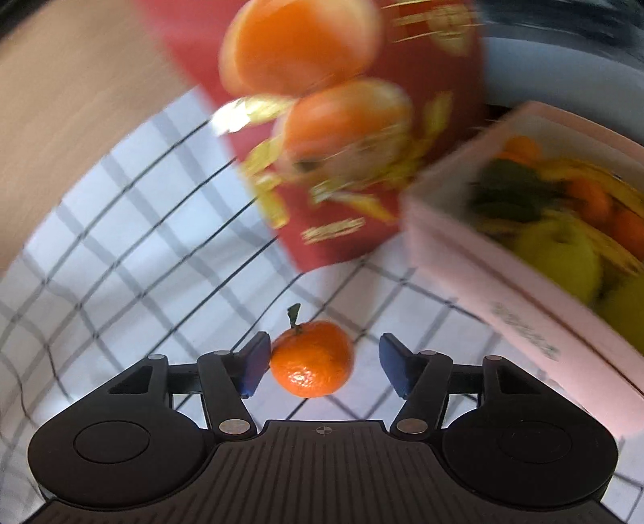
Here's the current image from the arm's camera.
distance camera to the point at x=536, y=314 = 119 mm
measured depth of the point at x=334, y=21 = 120 mm
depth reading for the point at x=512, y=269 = 120 mm
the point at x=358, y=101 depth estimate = 153 mm
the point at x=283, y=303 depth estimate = 233 mm
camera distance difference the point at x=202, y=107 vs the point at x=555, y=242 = 67 mm
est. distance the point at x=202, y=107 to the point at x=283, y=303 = 163 mm
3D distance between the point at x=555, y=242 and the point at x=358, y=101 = 132 mm
